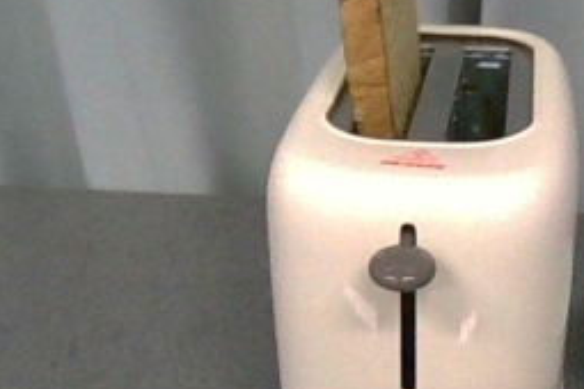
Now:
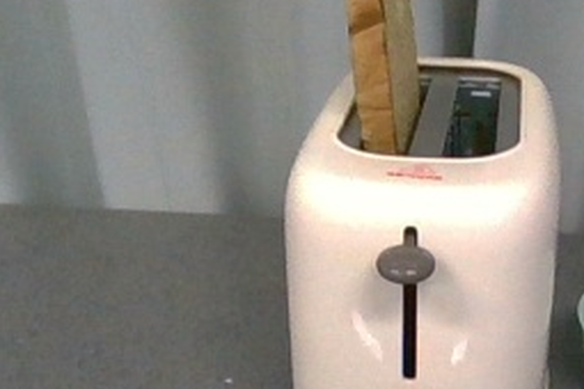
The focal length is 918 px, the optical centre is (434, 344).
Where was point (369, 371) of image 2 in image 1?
[364, 383]
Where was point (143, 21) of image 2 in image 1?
out of view
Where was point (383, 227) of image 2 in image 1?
[377, 224]
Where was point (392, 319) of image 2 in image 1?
[389, 327]
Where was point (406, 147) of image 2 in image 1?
[405, 127]
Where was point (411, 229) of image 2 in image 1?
[408, 227]
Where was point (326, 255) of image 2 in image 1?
[314, 254]
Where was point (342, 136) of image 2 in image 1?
[332, 117]
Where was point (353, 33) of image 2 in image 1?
out of view
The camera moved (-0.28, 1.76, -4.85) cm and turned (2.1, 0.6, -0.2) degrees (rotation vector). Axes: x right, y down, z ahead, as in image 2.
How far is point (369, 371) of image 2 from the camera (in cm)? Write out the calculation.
In image 1: (364, 383)
Lens distortion: small
With the camera's turn undone = (364, 383) rotated by (-2.1, -0.6, 0.2) degrees = (354, 417)
Shift in y = 417 - 371 = 46 px
Pixels from centre = 417 - 344 = 73 px
Depth = (focal length · move down - pixels from centre · move ahead) / shift = (918 · 1.76 - 73 · (-4.85)) / 46 = (1615.68 - (-354.05)) / 46 = 1969.73 / 46 = 42.8 cm
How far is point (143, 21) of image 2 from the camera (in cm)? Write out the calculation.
In image 1: out of view, so can't triangulate
Estimated depth ≈ 67.0 cm
